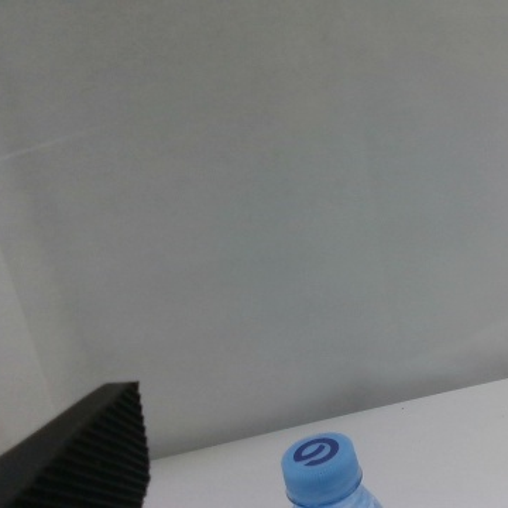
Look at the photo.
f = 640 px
- Which way is the bottle from the hand, and how far along each of the hand's axes?
(a) left 1.4 cm; up 10.3 cm; forward 11.7 cm
(b) left 1.4 cm; down 10.3 cm; forward 11.7 cm
- b
